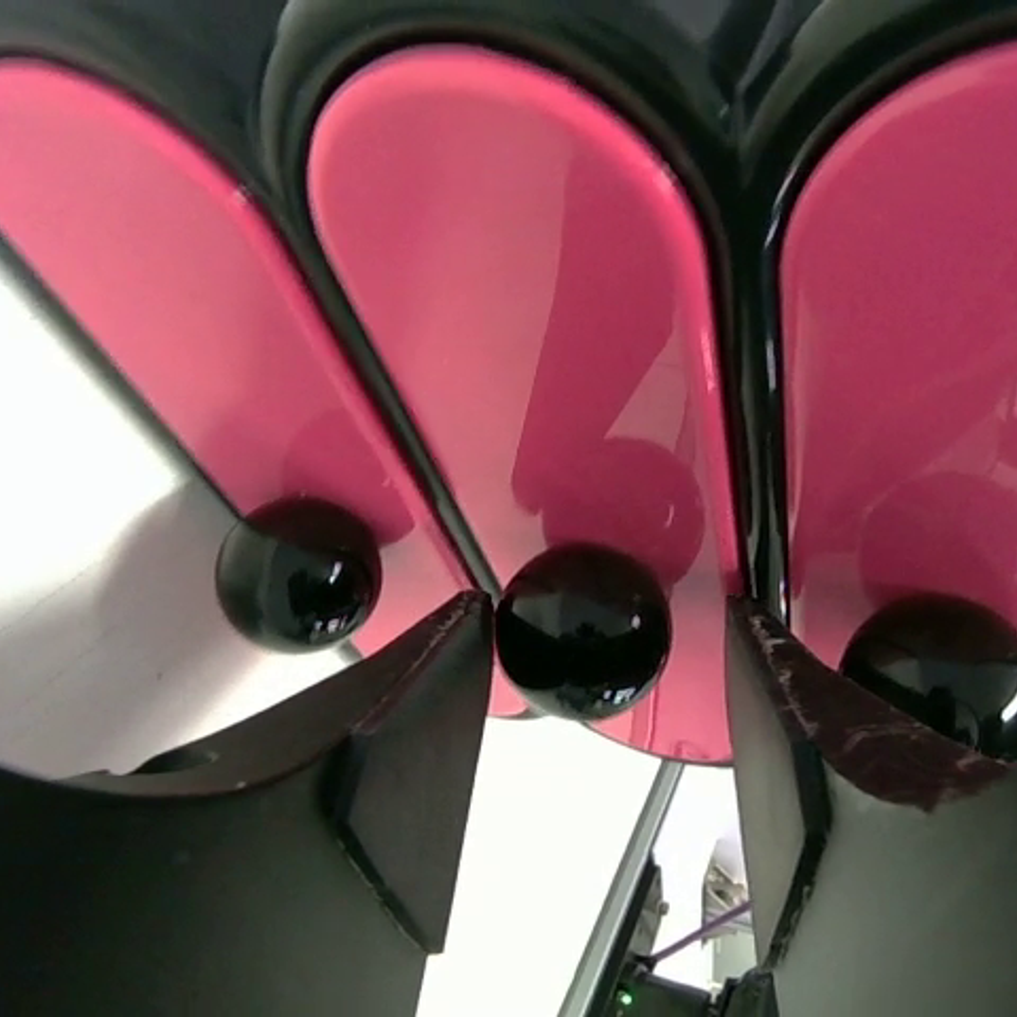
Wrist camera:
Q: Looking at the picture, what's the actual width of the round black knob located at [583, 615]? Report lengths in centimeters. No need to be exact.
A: About 3 centimeters.
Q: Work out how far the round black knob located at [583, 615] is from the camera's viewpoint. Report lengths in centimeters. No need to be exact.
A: I'd estimate 13 centimeters.
